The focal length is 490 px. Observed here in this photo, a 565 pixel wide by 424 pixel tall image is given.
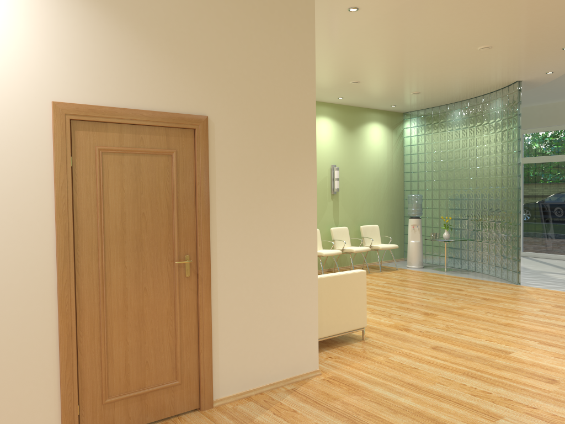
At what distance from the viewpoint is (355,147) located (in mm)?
10174

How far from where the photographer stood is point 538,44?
603cm

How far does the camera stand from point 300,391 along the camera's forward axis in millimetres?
3851

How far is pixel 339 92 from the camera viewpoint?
8.73 meters

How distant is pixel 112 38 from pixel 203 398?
254 cm

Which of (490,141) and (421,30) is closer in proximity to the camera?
(421,30)

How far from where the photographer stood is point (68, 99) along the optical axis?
295cm

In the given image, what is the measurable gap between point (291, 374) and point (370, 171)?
7034mm

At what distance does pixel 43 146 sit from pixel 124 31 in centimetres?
91

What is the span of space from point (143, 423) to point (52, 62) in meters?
2.38

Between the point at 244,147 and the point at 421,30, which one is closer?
the point at 244,147

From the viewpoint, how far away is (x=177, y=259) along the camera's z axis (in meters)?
3.40

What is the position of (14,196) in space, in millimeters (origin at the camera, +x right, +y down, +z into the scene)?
(-1529, -86, 2787)

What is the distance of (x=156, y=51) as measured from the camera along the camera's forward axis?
129 inches

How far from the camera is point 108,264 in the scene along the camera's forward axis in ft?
10.3

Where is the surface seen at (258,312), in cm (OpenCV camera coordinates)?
(-19, 79, 382)

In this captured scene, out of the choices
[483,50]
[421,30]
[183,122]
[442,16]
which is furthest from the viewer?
[483,50]

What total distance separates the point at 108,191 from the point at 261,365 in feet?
5.88

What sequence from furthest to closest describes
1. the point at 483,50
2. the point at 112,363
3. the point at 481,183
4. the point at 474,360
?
the point at 481,183 > the point at 483,50 > the point at 474,360 > the point at 112,363

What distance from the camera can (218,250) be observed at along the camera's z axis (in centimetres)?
359

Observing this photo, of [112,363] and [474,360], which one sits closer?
[112,363]

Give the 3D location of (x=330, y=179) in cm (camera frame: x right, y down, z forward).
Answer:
(95, -64, 977)

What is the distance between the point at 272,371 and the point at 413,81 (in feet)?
18.7
